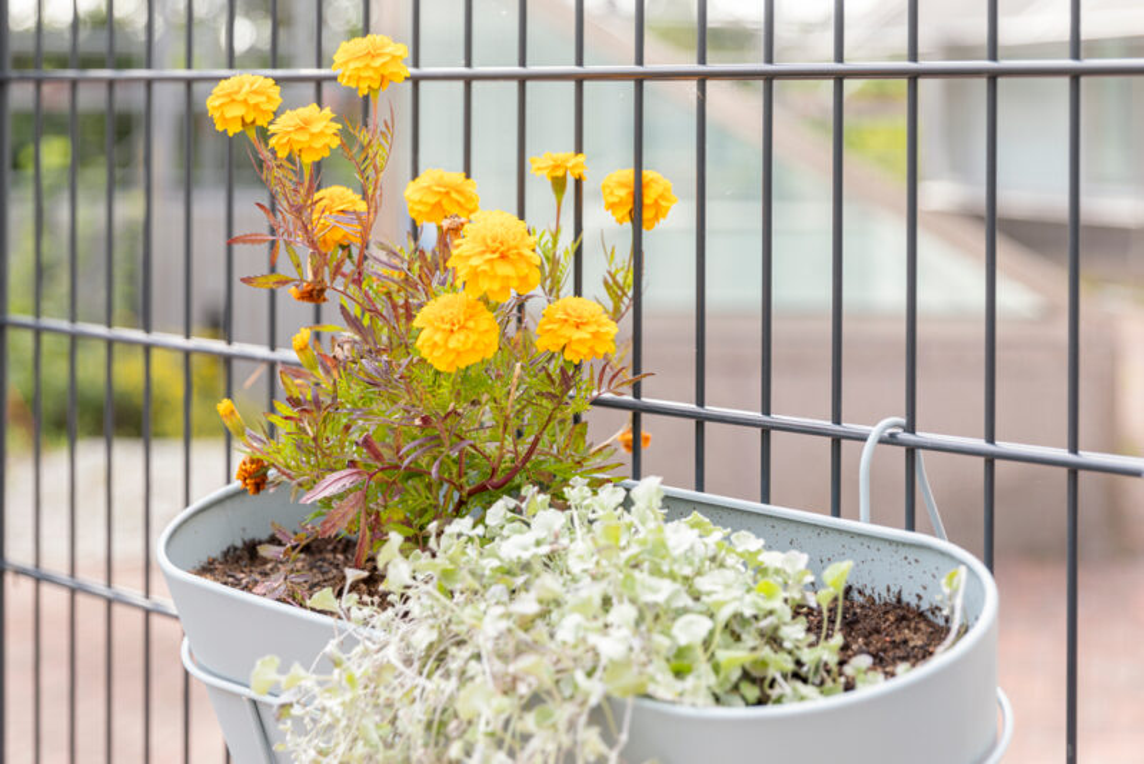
Q1. Tell me how wide the yellow marigold flower at 496,256 is. Measure in mm. No need to be exact.
A1. 44 mm

Q2. Is the metal bracket clamp at 917,469 more than 70 mm in width?
A2. no

Q3. Estimate how far from the lens the metal bracket clamp at 917,469 is. Measure in mm. No need to be exact.
A3. 877 mm

Q4. depth of the yellow marigold flower at 496,256
Measure in mm. No need to be exact.
A4. 808 mm

